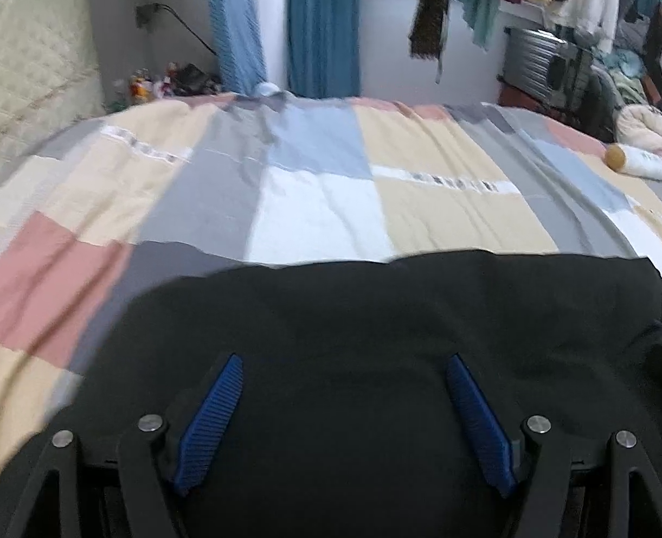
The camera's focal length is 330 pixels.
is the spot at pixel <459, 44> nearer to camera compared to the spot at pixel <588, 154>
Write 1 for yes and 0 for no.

0

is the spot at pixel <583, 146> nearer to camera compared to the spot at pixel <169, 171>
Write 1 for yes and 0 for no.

0

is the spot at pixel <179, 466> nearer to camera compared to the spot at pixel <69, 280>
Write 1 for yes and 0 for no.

1

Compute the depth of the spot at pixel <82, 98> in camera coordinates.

Somewhere near 0.628 m.

